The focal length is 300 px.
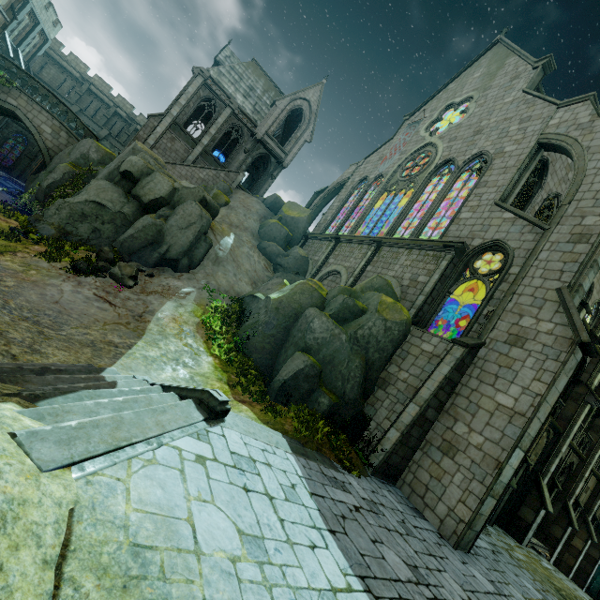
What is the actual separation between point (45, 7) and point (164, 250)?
112 feet

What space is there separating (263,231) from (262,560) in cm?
2330

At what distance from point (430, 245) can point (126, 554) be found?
16.8 metres

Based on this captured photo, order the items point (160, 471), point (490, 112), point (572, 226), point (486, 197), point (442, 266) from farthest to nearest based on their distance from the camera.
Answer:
point (490, 112) → point (486, 197) → point (442, 266) → point (572, 226) → point (160, 471)

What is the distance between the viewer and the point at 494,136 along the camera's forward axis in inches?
713

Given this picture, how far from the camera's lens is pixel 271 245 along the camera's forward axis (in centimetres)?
2323

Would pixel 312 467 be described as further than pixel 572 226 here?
No

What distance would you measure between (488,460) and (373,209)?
19120 millimetres

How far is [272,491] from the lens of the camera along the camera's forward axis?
5.50 metres

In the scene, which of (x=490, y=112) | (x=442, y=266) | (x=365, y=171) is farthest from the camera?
(x=365, y=171)

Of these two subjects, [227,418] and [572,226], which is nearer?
[227,418]

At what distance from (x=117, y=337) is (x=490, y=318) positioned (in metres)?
13.9

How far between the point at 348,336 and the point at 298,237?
17333 millimetres

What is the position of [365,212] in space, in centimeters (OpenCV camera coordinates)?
(524, -705, 2414)

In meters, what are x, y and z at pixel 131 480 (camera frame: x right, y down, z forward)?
(-2.08, 2.23, 3.71)

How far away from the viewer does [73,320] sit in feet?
31.7

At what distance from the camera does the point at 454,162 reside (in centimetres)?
1972

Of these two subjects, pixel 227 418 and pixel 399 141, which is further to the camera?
pixel 399 141

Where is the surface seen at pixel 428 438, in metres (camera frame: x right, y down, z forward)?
(4.84, 5.20, 11.27)

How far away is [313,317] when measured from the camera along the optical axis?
12.8 meters

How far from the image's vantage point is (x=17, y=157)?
1454 inches

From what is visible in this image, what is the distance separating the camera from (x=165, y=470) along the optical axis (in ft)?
13.9

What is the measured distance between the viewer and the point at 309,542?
4.84m
